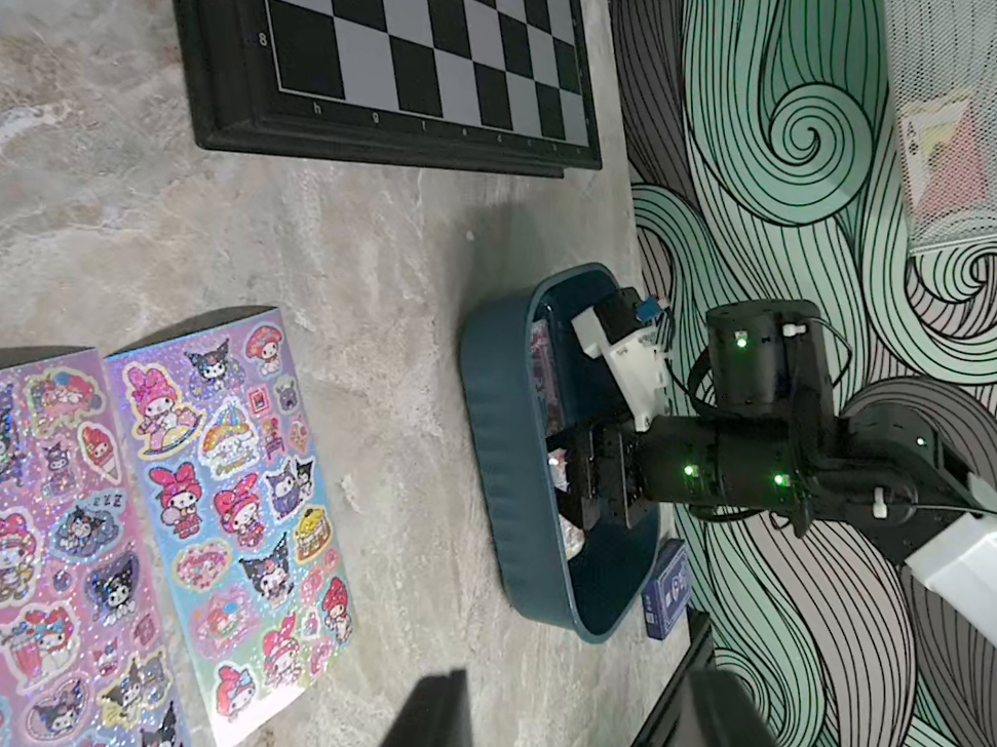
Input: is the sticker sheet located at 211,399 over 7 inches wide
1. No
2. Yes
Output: 1
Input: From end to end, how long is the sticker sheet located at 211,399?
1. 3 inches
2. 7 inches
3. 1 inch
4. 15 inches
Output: 2
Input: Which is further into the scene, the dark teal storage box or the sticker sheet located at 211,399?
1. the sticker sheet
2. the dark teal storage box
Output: 2
